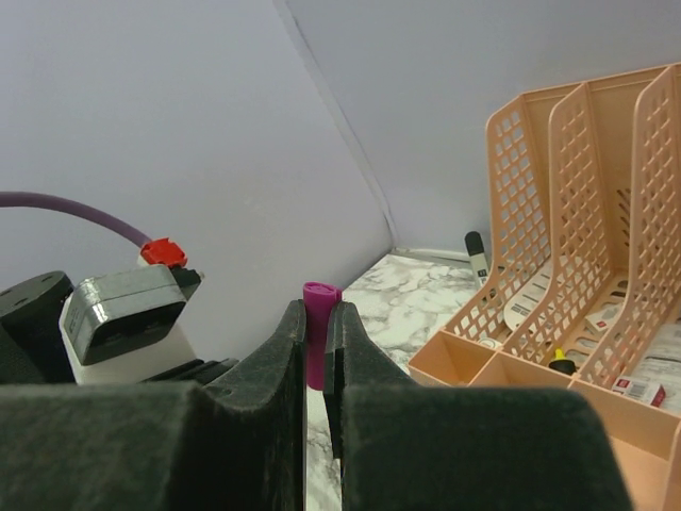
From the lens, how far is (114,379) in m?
0.197

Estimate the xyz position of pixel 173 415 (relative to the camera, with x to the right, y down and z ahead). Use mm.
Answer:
(-13, 13, 33)

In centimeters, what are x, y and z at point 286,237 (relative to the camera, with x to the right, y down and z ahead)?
(-10.8, -3.8, 81.2)

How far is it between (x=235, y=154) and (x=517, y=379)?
1.858ft

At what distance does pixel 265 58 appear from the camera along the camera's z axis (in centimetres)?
74.2

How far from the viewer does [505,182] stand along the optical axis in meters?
0.537

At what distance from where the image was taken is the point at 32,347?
0.223 m

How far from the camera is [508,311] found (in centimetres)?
56.0

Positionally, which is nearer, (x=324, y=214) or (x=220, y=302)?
(x=220, y=302)

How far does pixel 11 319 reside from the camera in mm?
217

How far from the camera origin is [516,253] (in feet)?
1.868

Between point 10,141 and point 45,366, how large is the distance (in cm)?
48.4

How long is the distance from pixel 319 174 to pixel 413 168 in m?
0.186

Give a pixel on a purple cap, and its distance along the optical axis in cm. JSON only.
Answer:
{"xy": [318, 303], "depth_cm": 13.5}

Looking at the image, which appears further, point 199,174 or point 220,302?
point 220,302

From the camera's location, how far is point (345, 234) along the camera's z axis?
34.91 inches

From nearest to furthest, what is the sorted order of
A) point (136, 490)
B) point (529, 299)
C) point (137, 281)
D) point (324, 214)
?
point (136, 490), point (137, 281), point (529, 299), point (324, 214)

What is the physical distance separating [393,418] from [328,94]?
84.8 cm
